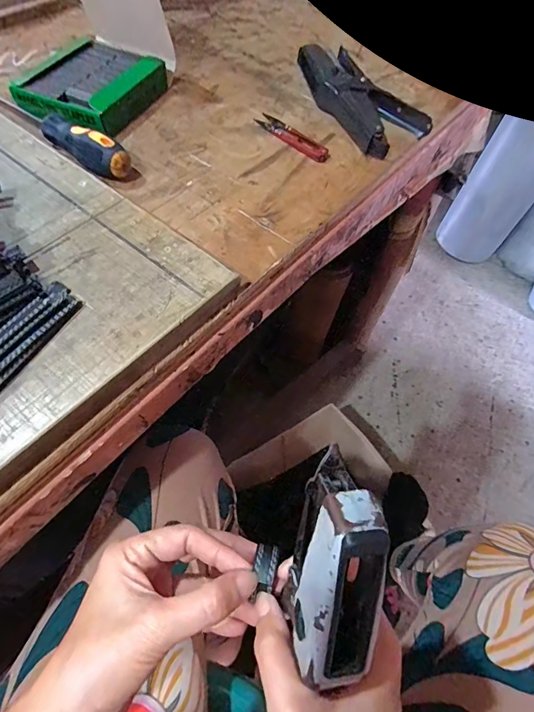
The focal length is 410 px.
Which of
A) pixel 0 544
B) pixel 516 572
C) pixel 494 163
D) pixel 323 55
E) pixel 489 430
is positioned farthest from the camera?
pixel 494 163

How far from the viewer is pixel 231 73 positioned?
52.3cm

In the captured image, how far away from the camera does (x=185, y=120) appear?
45.8 cm

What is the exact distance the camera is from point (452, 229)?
1529 millimetres

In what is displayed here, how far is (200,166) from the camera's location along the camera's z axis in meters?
0.413

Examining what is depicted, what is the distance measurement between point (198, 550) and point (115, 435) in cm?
10.0

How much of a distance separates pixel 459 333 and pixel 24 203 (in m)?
1.339

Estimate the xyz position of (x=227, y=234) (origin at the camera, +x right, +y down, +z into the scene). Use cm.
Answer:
(-3.6, -11.0, 36.4)

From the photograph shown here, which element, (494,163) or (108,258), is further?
(494,163)

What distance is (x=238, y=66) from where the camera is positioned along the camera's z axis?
0.535m

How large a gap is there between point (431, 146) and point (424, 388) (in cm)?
84.2

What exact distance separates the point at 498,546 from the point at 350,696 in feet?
0.809

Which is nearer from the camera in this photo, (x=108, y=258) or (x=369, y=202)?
(x=108, y=258)

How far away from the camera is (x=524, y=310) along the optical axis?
1.464 metres

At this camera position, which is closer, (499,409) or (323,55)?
(323,55)

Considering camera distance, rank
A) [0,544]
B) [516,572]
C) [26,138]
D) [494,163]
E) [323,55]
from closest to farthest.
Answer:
[0,544], [516,572], [26,138], [323,55], [494,163]

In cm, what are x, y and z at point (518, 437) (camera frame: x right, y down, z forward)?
(73.3, 23.9, 118.2)

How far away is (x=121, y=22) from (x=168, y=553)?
55.3 cm

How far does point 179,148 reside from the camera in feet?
1.403

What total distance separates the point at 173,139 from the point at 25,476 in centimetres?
36.4

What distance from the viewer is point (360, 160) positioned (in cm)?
44.0

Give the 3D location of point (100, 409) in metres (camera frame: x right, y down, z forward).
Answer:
(-0.109, 0.035, 0.264)

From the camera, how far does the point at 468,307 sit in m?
1.437
